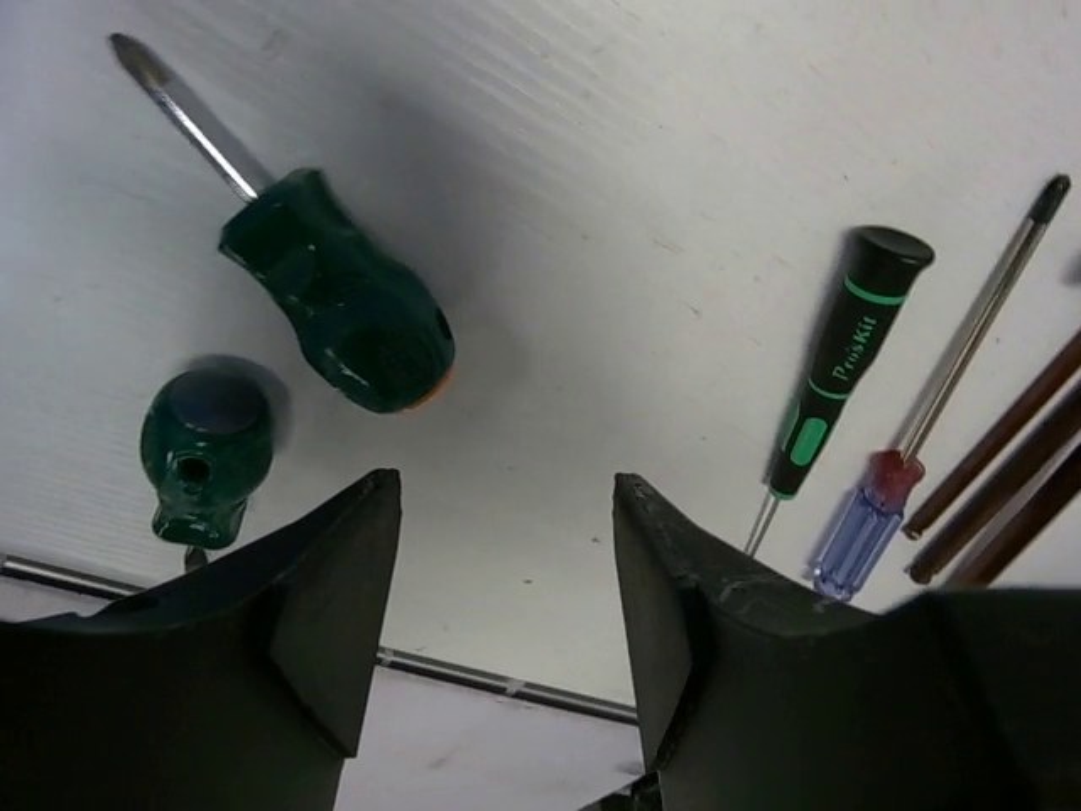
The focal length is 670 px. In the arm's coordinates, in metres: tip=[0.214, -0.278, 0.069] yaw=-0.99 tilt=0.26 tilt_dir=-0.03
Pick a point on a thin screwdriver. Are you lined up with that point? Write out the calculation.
Thin screwdriver: pixel (887, 257)
Where the gripper would land: (481, 351)
Offset right in the image ≈ 0.105 m
Offset up in the image ≈ 0.030 m
Image right, in the arm's axes = (cos(yaw), sin(yaw)) = (cos(-0.99), sin(-0.99)) = (0.549, -0.836)
Image up, in the arm's axes = (-sin(yaw), cos(yaw)) = (0.836, 0.549)
Move = offset right · image right + offset up · image up = 0.105 · (0.549, -0.836) + 0.030 · (0.836, 0.549) = (0.083, -0.071) m
New position = tip + move = (0.214, -0.278) + (0.083, -0.071) = (0.297, -0.349) m
Distance to move = √(0.083² + (-0.071)²) = 0.109 m
Lined up (within 0.02 m)? 0.109 ≥ 0.02, so no
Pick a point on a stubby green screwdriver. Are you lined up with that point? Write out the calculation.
Stubby green screwdriver: pixel (374, 330)
Where the gripper would land: (481, 351)
Offset right in the image ≈ -0.026 m
Offset up in the image ≈ 0.026 m
Image right, in the arm's axes = (cos(yaw), sin(yaw)) = (cos(-0.99), sin(-0.99)) = (0.549, -0.836)
Image up, in the arm's axes = (-sin(yaw), cos(yaw)) = (0.836, 0.549)
Move = offset right · image right + offset up · image up = -0.026 · (0.549, -0.836) + 0.026 · (0.836, 0.549) = (0.007, 0.036) m
New position = tip + move = (0.214, -0.278) + (0.007, 0.036) = (0.221, -0.242) m
Distance to move = √(0.007² + 0.036²) = 0.037 m
Lined up (within 0.02 m)? 0.037 ≥ 0.02, so no
